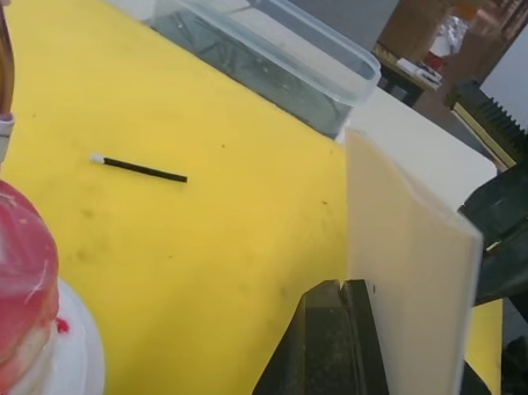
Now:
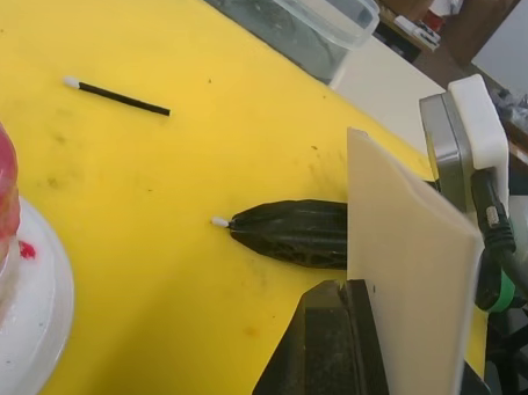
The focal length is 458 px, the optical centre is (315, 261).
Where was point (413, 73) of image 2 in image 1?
[416, 117]
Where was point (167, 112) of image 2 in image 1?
[184, 179]
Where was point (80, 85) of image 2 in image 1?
[105, 160]
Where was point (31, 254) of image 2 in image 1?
[65, 329]
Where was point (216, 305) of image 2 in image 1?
[235, 366]
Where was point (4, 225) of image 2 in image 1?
[46, 313]
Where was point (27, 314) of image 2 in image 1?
[63, 388]
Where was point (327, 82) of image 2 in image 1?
[333, 137]
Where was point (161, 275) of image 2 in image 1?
[183, 339]
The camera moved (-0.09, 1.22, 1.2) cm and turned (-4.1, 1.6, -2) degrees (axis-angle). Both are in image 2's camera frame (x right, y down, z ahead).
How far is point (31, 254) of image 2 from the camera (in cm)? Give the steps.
Same point in image 1: (65, 329)
Lens distortion: small
Corrected for the turn = (65, 329) rotated by (4.1, -1.6, 2) degrees = (48, 288)
Disparity in y = 288 − 254 = 34 px
Pixels from centre = 288 − 261 = 27 px
Depth = (focal length × move down − pixels from centre × move ahead) / disparity = (458 × 1.22 − 27 × 1.2) / 34 = (558.76 − 32.4) / 34 = 526.36 / 34 = 15.5 cm
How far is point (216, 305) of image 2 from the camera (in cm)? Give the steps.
Same point in image 1: (235, 366)
Lens distortion: small
Corrected for the turn = (235, 366) rotated by (4.1, -1.6, 2) degrees = (220, 329)
Disparity in y = 329 − 305 = 24 px
Pixels from centre = 329 − 261 = 68 px
Depth = (focal length × move down − pixels from centre × move ahead) / disparity = (458 × 1.22 − 68 × 1.2) / 24 = (558.76 − 81.6) / 24 = 477.16 / 24 = 19.9 cm
